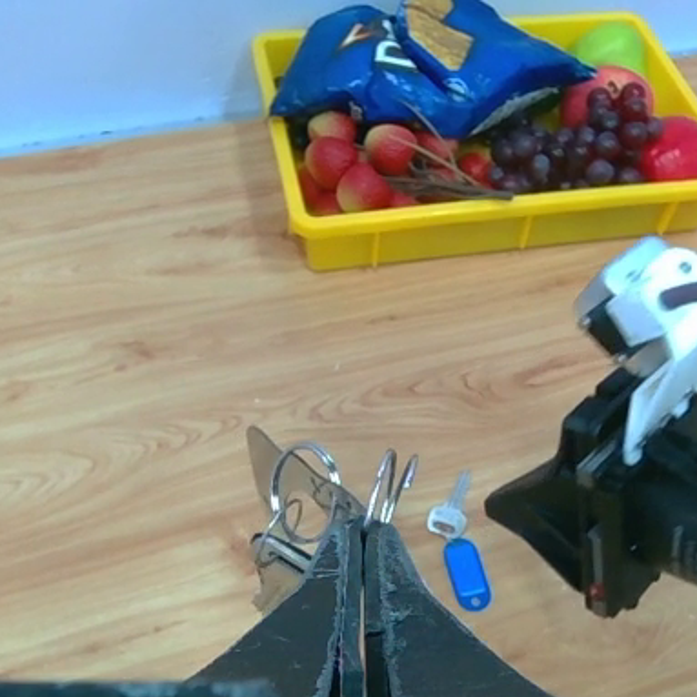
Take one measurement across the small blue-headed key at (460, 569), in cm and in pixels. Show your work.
Actual size ≈ 7.4 cm
Opposite edges: (448, 499), (468, 608)
Size in the image = √((468 − 448)² + (608 − 499)²) = 111 px
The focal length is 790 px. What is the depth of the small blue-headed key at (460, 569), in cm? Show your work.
Depth = focal length × actual size / size in the image = 790 × 7.4 / 111 = 52.7 cm
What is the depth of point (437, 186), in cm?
60.1
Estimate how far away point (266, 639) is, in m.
0.092
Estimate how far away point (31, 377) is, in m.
0.555
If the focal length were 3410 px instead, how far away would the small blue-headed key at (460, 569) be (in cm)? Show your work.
Depth = focal length × actual size / size in the image = 3410 × 7.4 / 111 = 227.3 cm
